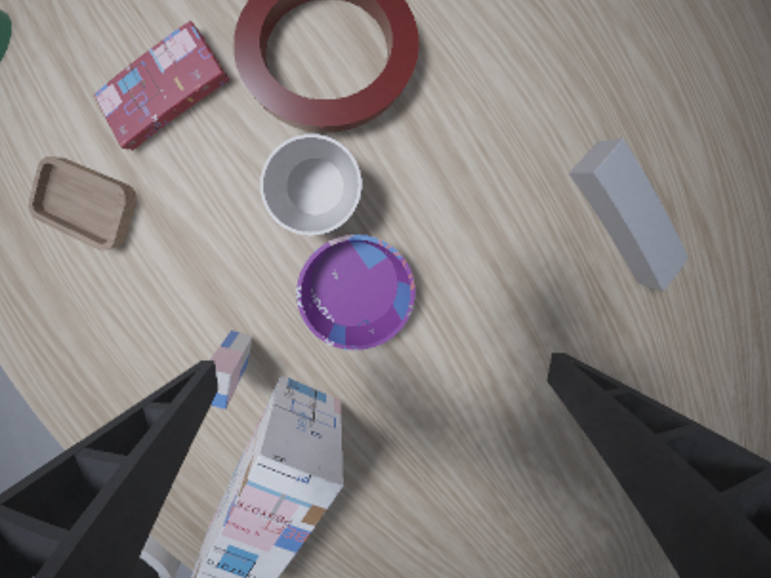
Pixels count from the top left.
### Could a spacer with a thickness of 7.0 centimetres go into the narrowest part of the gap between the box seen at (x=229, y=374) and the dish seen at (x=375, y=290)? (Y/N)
N

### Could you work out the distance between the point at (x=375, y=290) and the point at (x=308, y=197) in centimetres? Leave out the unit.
7.1

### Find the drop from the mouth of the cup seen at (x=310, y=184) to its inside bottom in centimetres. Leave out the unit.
4.8

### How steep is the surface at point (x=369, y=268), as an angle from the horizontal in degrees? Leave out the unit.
0

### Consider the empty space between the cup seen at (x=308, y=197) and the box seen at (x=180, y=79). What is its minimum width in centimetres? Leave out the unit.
6.4

